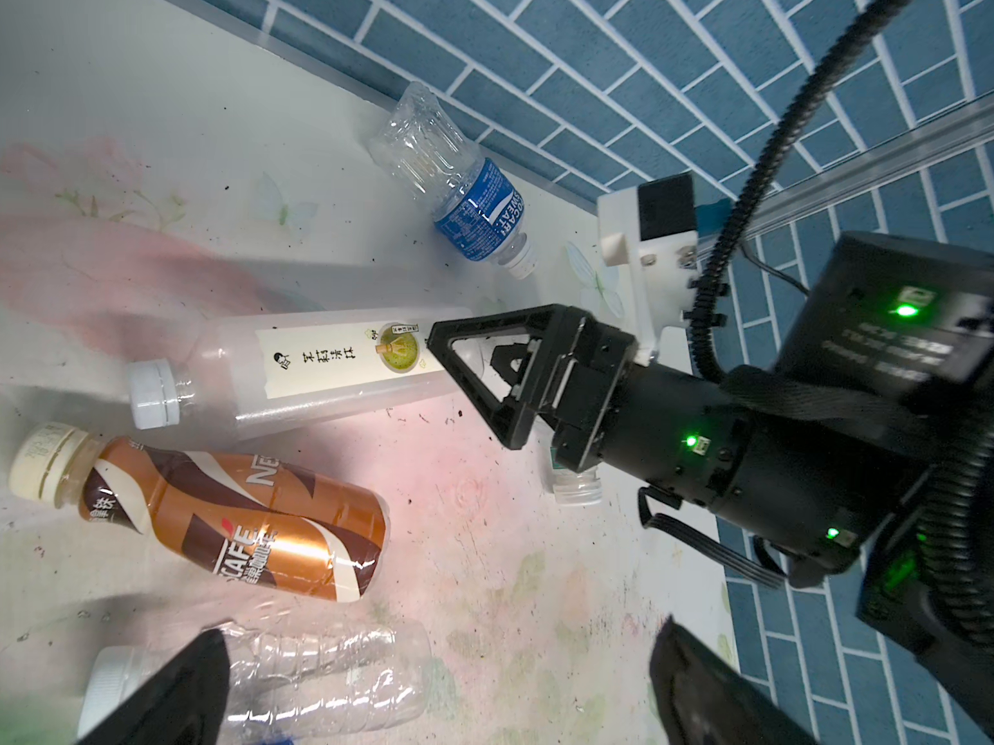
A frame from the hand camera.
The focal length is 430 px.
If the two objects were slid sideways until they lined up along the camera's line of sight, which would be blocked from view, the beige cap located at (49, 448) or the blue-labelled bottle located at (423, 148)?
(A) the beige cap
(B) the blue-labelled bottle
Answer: B
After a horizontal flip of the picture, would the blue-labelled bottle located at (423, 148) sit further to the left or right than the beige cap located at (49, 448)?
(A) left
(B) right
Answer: A
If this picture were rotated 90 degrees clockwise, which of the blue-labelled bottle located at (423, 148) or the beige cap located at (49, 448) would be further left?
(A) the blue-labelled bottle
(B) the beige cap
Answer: B
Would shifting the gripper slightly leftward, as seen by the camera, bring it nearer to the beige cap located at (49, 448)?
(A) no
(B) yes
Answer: B
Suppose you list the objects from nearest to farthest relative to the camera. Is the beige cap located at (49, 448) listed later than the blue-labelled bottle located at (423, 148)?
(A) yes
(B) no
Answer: B
